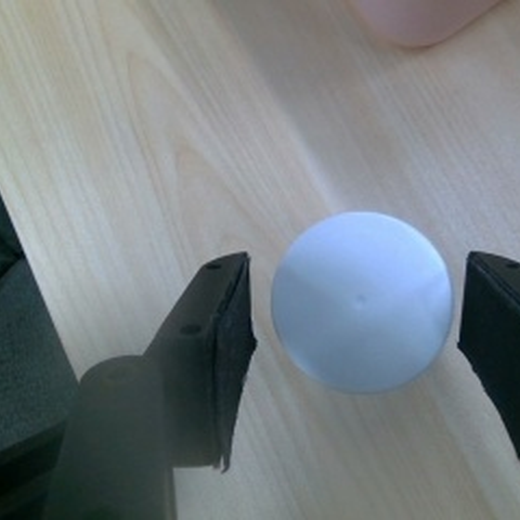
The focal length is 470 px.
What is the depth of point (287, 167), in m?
0.167
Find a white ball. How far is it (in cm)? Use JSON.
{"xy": [362, 293], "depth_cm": 8.8}
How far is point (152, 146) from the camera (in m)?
0.174
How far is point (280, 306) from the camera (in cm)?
9.1
